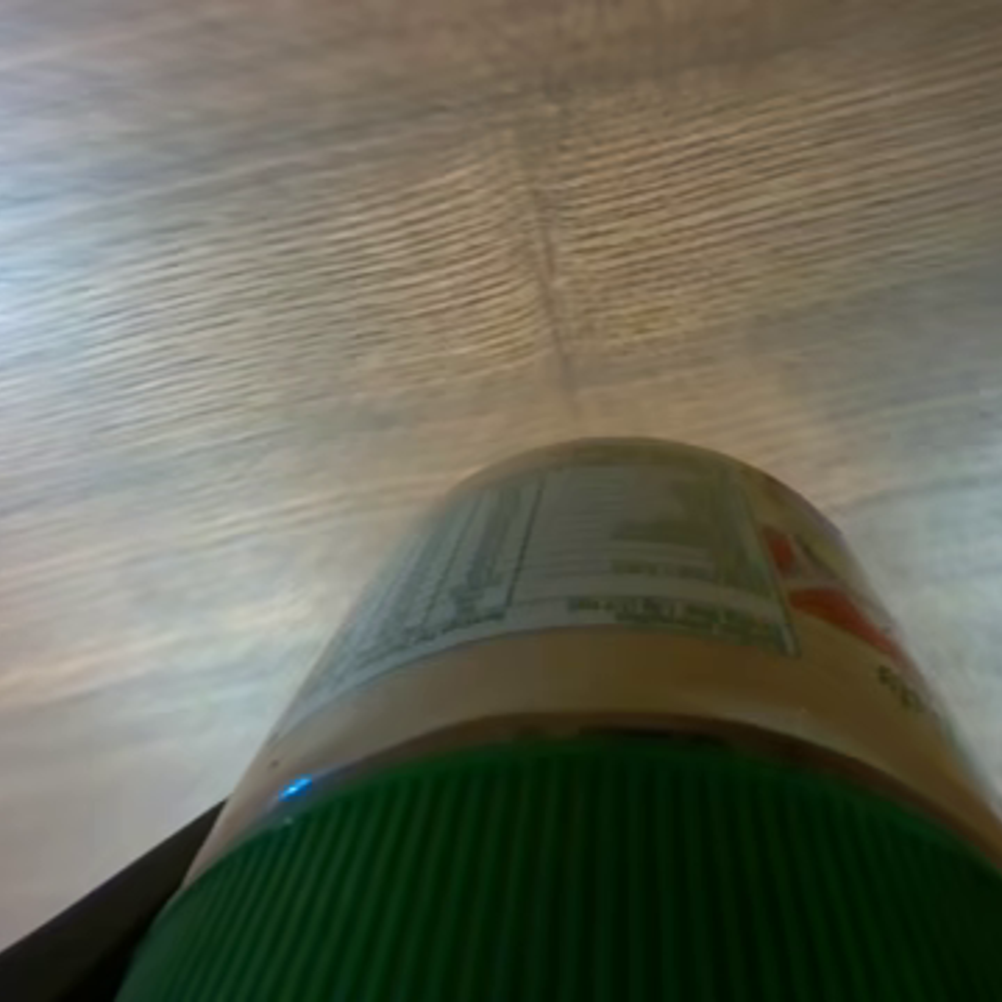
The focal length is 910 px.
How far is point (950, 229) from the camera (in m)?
0.189
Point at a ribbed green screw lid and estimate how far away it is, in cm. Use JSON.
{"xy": [583, 867], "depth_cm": 5.2}
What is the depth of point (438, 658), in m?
0.070
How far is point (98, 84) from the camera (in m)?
0.165
